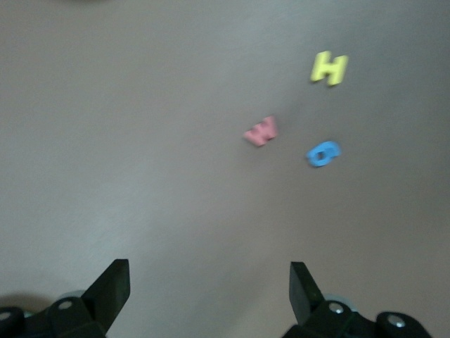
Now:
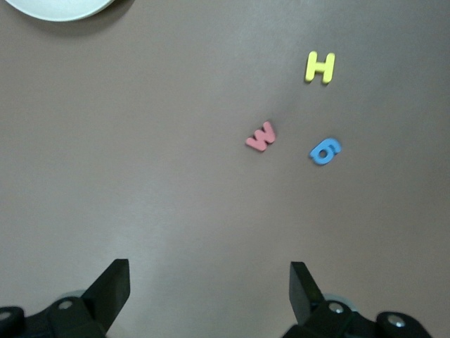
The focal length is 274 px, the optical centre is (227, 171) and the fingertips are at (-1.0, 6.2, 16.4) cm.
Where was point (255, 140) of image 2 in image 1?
[254, 134]
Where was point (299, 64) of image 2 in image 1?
[308, 63]
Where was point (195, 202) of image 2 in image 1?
[185, 190]
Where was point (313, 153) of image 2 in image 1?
[311, 154]
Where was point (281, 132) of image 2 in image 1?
[282, 128]
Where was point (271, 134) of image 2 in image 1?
[271, 129]
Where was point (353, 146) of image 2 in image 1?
[352, 151]
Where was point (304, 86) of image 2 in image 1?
[310, 86]
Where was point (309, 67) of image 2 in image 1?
[317, 68]
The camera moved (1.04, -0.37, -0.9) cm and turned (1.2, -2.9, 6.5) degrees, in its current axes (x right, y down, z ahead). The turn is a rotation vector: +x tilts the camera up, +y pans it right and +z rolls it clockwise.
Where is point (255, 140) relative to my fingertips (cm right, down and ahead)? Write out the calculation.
In image 1: (254, 134)
Lens distortion: small
With the camera's turn undone = (254, 134) rotated by (-1.2, 2.9, -6.5) degrees = (264, 136)
Parallax in x = 264 - 255 = 9 px, too small to triangulate
Estimated depth ≈ 33.5 cm
Right of the camera = (x - centre x) · depth / focal length = (255 - 227) · 33.5 / 274 = 3.4 cm
Down from the camera = (y - centre y) · depth / focal length = (140 - 171) · 33.5 / 274 = -3.8 cm
From the fingertips = (right, down, depth) - fingertips = (3.4, -3.8, 33.5) - (-1.0, 6.2, 16.4) = (4.4, -10.0, 17.1) cm
Would the fingertips close on that exact spot? no
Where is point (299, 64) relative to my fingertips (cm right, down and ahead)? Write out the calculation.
In image 1: (308, 63)
Lens distortion: small
With the camera's turn undone = (308, 63) rotated by (-1.2, 2.9, -6.5) degrees = (310, 59)
Parallax in x = 310 - 299 = 11 px
Pixels from centre = 310 - 227 = 83 px
Depth = (focal length · move right - pixels from centre · move ahead) / parallax = (274 · 1.04 - 83 · (-0.9)) / 11 = (284.96 - (-74.7)) / 11 = 359.66 / 11 = 32.7 cm
Right of the camera ≈ 8.7 cm
Down from the camera ≈ -12.9 cm
From the fingertips = (right, down, depth) - fingertips = (8.7, -12.9, 32.7) - (-1.0, 6.2, 16.4) = (9.7, -19.1, 16.3) cm
Would the fingertips close on that exact spot? no
